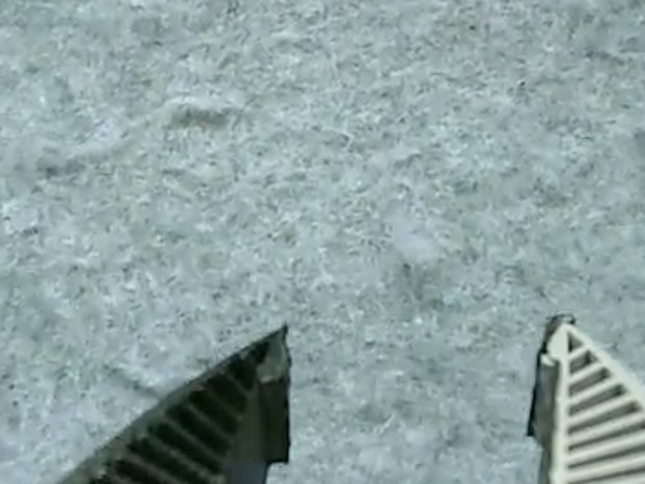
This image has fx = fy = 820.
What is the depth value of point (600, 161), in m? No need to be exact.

0.16 m

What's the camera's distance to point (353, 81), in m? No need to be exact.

0.18 m

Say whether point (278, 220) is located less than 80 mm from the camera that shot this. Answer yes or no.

no

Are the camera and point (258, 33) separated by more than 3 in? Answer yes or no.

yes

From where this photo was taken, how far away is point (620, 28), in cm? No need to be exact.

17 cm

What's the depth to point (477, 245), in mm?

161 mm

